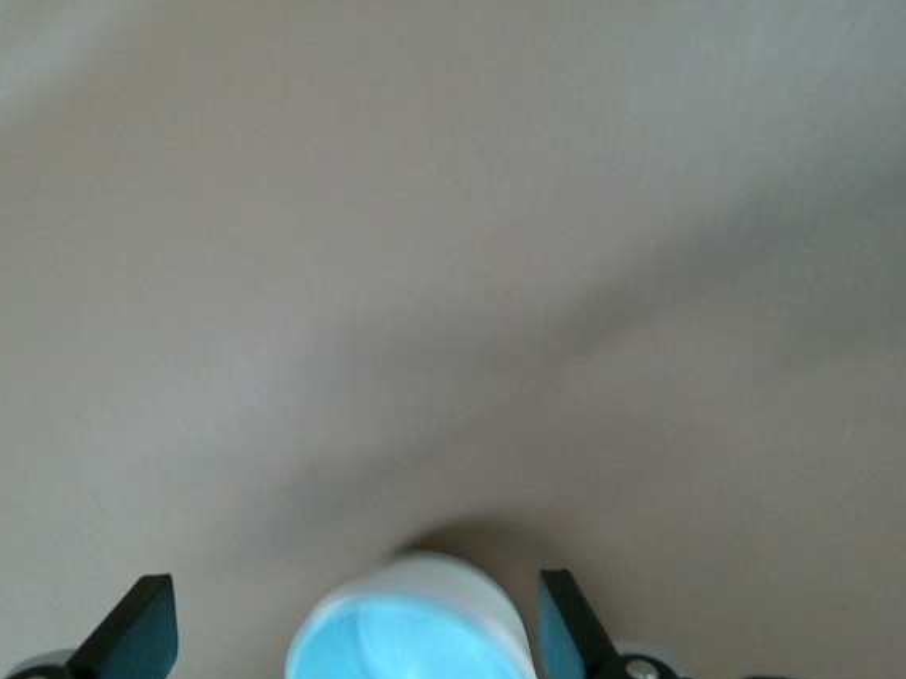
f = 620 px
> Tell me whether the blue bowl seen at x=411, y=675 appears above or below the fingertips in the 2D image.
Below
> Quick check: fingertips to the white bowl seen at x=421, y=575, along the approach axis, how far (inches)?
About 5.1 in
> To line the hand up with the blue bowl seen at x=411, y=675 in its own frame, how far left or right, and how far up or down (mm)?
Right by 18 mm; down by 110 mm
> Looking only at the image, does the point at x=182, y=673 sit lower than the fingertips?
Yes
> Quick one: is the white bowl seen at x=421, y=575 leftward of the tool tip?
No
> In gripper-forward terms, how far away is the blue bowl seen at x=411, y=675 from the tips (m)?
About 0.124 m
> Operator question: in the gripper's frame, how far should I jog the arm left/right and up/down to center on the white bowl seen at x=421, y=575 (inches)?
Right by 0.9 in; down by 2.4 in
